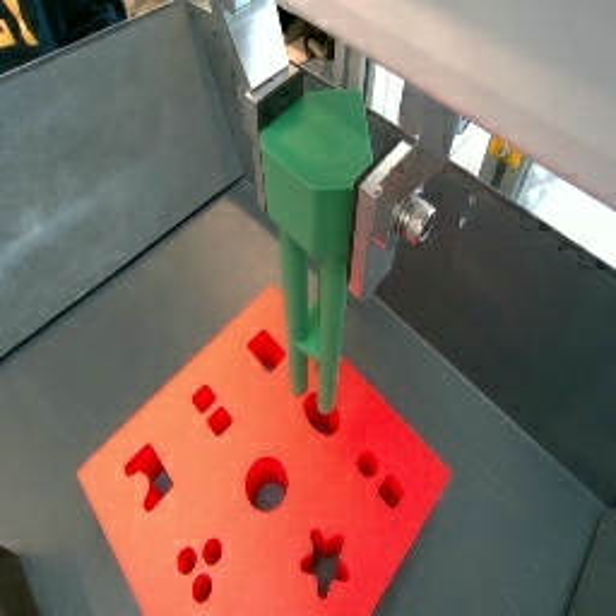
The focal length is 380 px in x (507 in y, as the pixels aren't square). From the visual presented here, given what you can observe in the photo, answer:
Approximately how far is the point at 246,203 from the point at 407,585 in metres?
0.412

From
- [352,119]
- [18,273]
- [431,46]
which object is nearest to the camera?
[431,46]

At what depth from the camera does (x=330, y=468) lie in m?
0.320

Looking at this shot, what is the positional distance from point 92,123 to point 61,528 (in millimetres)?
357

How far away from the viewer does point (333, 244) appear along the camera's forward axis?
0.424 ft

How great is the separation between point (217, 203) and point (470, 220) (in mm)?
357

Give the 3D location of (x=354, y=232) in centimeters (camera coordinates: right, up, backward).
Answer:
(1.7, 1.8, -12.2)

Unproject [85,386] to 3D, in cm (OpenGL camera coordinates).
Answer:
(-23.8, -6.5, -41.0)

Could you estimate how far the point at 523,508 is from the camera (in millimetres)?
352

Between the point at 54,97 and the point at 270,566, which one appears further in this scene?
the point at 54,97

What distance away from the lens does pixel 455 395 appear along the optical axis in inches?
16.03

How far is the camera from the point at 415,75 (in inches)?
2.98

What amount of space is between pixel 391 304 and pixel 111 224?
363mm

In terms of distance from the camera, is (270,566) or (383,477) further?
(383,477)

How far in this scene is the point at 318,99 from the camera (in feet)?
0.457

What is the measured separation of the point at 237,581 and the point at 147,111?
451 millimetres

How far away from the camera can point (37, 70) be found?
17.57 inches

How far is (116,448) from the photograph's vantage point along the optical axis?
0.328 m

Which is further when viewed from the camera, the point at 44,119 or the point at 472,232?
the point at 44,119

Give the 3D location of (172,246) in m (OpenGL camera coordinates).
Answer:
(-0.175, 0.062, -0.509)

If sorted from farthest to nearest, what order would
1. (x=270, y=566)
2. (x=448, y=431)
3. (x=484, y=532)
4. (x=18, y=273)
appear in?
(x=18, y=273) → (x=448, y=431) → (x=484, y=532) → (x=270, y=566)

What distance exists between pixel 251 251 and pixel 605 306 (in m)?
0.376

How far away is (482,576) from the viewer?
32.6 centimetres
